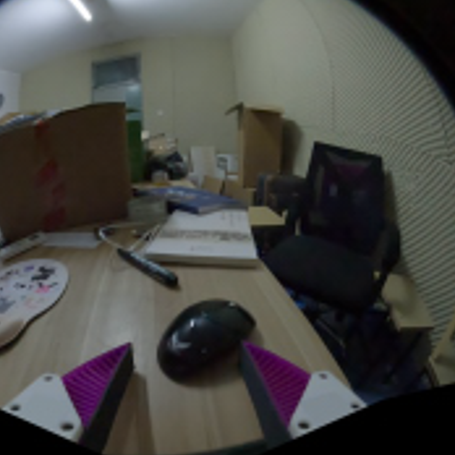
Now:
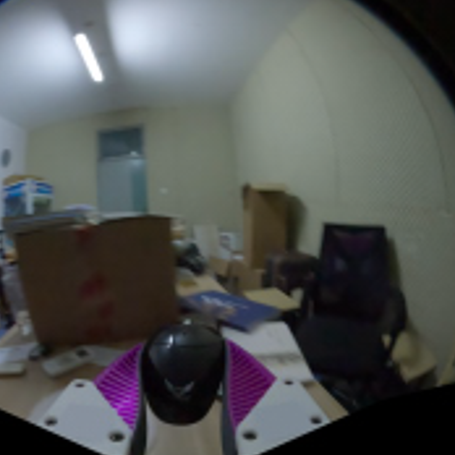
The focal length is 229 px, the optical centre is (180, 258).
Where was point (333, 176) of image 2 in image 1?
[329, 104]
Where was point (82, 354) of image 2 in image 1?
[34, 238]
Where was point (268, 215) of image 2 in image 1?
[261, 135]
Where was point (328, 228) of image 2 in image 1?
[318, 147]
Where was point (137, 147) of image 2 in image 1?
[133, 74]
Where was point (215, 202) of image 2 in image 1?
[213, 125]
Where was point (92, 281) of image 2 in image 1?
[47, 168]
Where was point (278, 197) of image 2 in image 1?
[273, 119]
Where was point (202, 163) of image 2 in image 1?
[200, 87]
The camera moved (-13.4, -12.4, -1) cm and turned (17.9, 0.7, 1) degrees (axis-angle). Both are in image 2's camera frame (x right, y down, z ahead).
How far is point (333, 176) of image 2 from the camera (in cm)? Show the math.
Match in image 1: (329, 104)
Lens distortion: too large to triangulate
Estimated depth ~ 145.3 cm
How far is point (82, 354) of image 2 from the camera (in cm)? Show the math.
Match in image 1: (34, 238)
Lens distortion: too large to triangulate
Estimated depth ~ 48.9 cm
